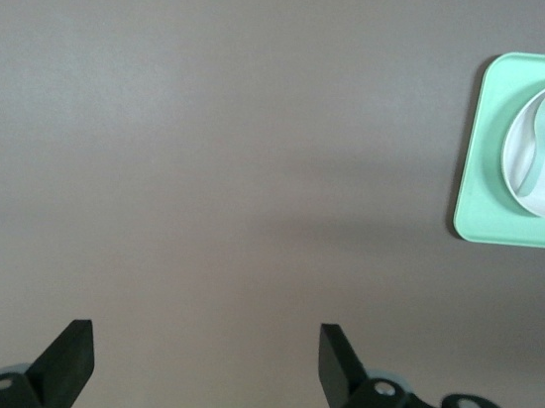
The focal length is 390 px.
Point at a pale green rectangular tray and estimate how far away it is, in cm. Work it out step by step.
Location: (489, 216)
Edge pixels: (499, 56), (499, 243)
Apparent size = 243 - 56 = 187 px
Real size: about 26.6 cm
Distance = focal length * real size / apparent size = 390 * 26.6 / 187 = 55.5 cm
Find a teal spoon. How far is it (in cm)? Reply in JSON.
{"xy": [528, 185], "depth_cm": 54.0}
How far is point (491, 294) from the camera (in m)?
0.592
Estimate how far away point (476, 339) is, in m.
0.607
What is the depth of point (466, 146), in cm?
54.7
